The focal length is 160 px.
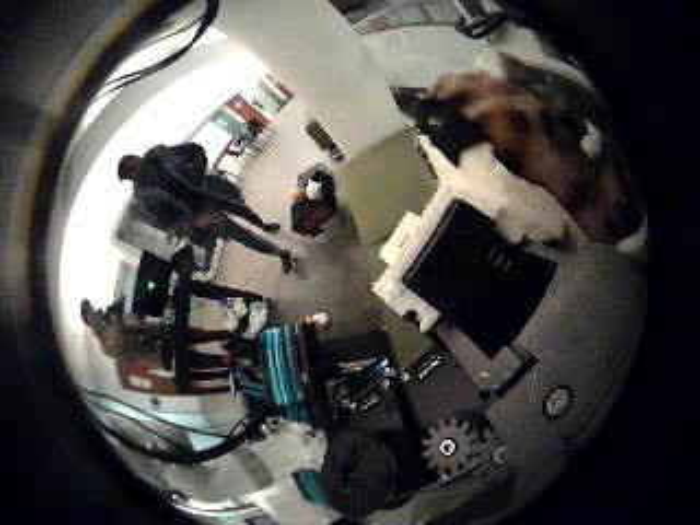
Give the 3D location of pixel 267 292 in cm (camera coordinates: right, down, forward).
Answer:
(-85.6, 36.4, 165.6)

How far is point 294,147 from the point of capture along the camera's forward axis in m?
2.990

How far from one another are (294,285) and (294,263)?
22.5cm

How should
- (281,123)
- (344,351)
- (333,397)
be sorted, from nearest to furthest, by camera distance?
(333,397) < (344,351) < (281,123)

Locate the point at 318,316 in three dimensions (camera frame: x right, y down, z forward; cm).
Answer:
(-21.6, 43.6, 119.0)

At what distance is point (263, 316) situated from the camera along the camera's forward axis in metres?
1.221

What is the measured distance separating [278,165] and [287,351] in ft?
11.906

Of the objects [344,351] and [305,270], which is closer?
[344,351]

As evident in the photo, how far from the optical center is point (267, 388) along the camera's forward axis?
34.1 cm

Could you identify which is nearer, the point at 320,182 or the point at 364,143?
the point at 364,143

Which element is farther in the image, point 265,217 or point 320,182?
point 265,217

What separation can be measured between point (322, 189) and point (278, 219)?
1174mm

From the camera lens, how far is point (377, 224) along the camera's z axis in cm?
66.4

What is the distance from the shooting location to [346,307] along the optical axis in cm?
117.0

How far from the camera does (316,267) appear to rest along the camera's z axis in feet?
4.673

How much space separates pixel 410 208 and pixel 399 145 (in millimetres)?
439

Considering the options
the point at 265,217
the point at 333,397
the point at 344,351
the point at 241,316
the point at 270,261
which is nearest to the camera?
the point at 333,397

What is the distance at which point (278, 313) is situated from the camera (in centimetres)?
147.3

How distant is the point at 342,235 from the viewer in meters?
1.400

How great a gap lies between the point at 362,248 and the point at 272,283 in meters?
1.062

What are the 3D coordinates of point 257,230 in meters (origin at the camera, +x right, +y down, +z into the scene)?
(-1.343, -0.416, 2.249)

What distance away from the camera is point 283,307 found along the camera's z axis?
1471 mm

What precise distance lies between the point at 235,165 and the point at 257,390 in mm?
6707
